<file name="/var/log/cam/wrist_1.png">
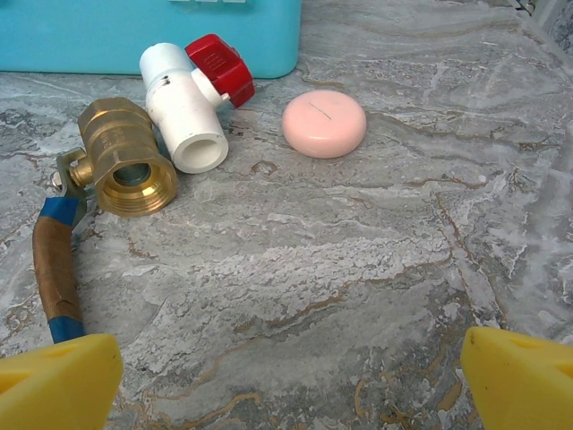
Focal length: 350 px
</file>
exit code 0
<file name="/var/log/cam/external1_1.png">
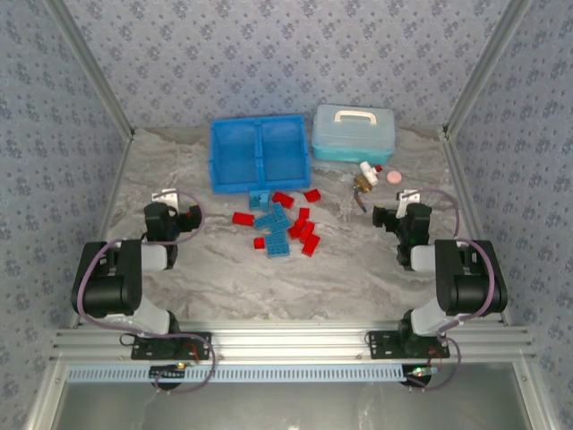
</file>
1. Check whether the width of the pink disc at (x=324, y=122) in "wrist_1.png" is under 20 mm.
nope
